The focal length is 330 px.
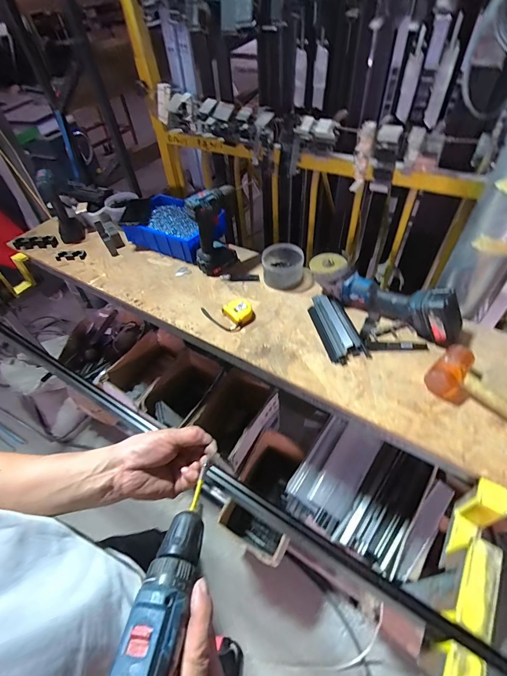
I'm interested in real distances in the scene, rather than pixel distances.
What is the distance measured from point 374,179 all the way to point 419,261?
348 millimetres

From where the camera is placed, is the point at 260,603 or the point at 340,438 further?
the point at 260,603

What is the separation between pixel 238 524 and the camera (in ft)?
3.735

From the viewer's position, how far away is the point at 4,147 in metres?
1.239

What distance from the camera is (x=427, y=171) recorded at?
2.613 ft

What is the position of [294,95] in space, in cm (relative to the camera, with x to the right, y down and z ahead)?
(11.7, -69.5, 93.1)

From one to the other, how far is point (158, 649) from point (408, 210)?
40.32 inches

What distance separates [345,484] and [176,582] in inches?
30.81

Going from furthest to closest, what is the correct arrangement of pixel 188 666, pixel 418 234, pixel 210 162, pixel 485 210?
pixel 210 162 > pixel 418 234 > pixel 485 210 > pixel 188 666

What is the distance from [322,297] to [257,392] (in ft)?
1.747

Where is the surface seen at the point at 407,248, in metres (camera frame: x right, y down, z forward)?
(0.483, -0.281, 1.018)

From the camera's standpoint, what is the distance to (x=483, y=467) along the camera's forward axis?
22.79 inches

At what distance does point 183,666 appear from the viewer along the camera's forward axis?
251 millimetres

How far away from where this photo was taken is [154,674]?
0.768 ft

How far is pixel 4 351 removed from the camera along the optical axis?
2.324 meters

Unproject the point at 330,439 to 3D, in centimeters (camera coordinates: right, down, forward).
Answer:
(24.2, 32.0, 102.8)

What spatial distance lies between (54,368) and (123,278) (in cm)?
32.0

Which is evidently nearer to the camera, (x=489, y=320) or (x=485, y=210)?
(x=485, y=210)

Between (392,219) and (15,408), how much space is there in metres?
2.143

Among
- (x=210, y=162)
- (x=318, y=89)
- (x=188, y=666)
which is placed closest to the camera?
(x=188, y=666)

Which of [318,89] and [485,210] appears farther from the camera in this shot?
[318,89]

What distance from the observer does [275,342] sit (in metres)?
0.791

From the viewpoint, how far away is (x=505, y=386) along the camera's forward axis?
682 millimetres
